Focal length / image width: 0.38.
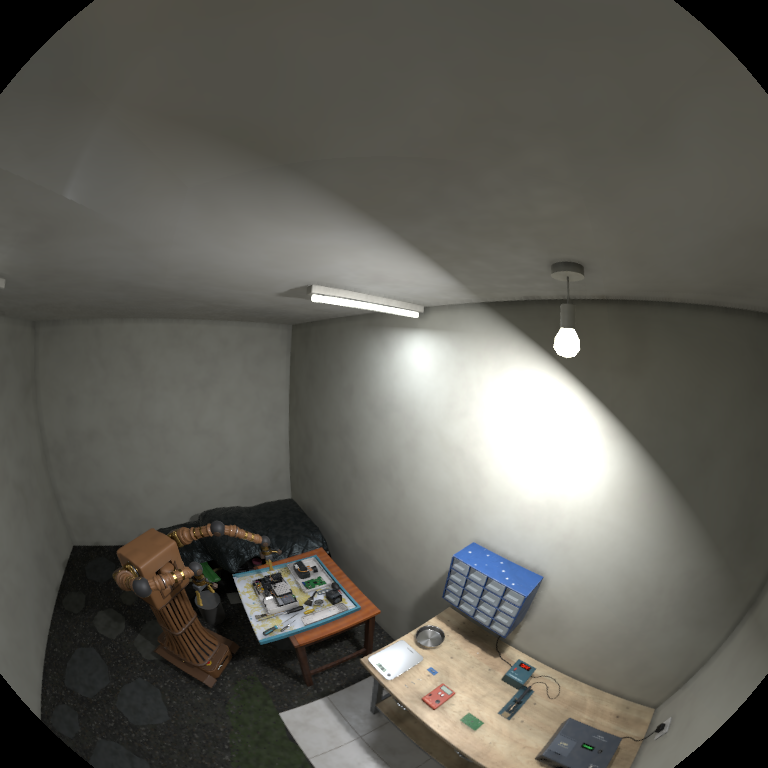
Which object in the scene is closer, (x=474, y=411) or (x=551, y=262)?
(x=551, y=262)

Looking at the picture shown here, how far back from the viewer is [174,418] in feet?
7.891

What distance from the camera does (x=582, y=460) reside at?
847 mm

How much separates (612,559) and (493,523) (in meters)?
0.569

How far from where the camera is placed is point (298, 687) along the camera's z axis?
1.142m

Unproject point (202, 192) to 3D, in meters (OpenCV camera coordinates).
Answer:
(-0.299, -0.316, 0.338)

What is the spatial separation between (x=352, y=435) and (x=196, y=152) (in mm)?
1963

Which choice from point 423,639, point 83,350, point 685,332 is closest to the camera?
point 685,332

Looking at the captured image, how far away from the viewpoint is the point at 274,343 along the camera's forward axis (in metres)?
3.000

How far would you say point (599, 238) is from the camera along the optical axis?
0.393 meters

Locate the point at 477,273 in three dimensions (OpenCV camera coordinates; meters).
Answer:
(0.277, -0.327, 0.785)

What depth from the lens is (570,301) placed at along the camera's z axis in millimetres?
876

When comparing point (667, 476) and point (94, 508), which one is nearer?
point (667, 476)

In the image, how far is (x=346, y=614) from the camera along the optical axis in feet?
4.436

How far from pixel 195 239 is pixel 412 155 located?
1.808 feet

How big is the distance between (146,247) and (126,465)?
2.837 metres

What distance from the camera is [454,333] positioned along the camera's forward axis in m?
1.329

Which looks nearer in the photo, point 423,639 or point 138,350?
point 423,639

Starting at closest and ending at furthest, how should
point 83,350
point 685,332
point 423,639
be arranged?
point 685,332 < point 423,639 < point 83,350

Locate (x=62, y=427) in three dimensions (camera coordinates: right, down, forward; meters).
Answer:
(-3.226, 0.436, 1.578)

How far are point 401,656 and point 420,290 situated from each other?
166.8 cm

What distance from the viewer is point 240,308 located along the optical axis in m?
1.774

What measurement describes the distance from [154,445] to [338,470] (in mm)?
1988
